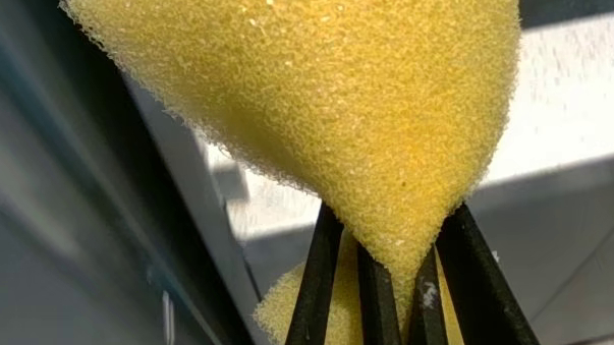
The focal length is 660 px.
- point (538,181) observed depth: 38.4 cm
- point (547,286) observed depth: 58.8 cm
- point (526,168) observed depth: 37.6 cm
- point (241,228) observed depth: 37.4 cm
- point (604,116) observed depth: 39.0 cm
